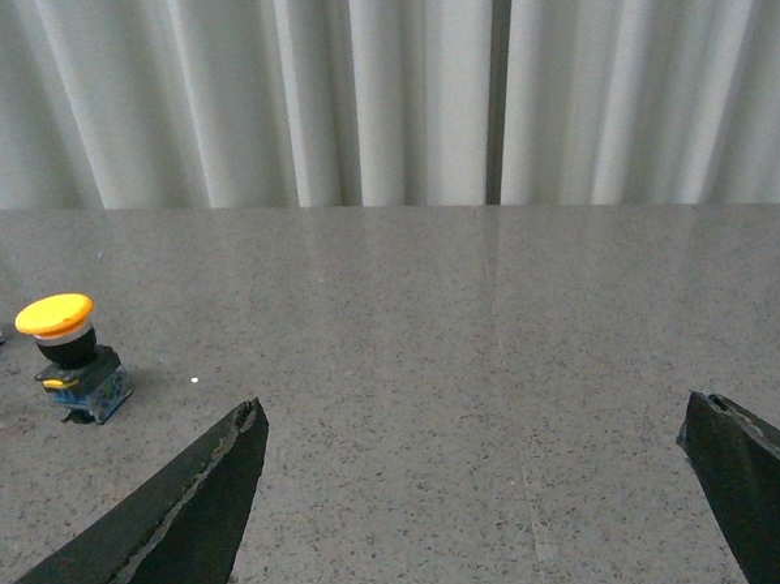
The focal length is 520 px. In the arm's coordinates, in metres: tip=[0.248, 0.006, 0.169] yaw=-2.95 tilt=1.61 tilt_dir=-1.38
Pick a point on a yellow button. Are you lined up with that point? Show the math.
Yellow button: at (68, 357)
Spot straight below the gripper: below the image
Offset right in the image ≈ -0.220 m
Offset up in the image ≈ 0.174 m
Image right, in the arm's axes = (cos(yaw), sin(yaw)) = (cos(-2.95), sin(-2.95)) = (-0.982, -0.190)
Image up, in the arm's axes = (-sin(yaw), cos(yaw)) = (0.190, -0.982)
Move = offset right × image right + offset up × image up = -0.220 × (-0.982, -0.190) + 0.174 × (0.190, -0.982) = (0.249, -0.129) m
Target = tip + move = (0.248, 0.006) + (0.249, -0.129) = (0.497, -0.123) m
Distance to move = √(0.249² + (-0.129)²) = 0.280 m
Lined up (within 0.02 m)? 0.280 ≥ 0.02, so no
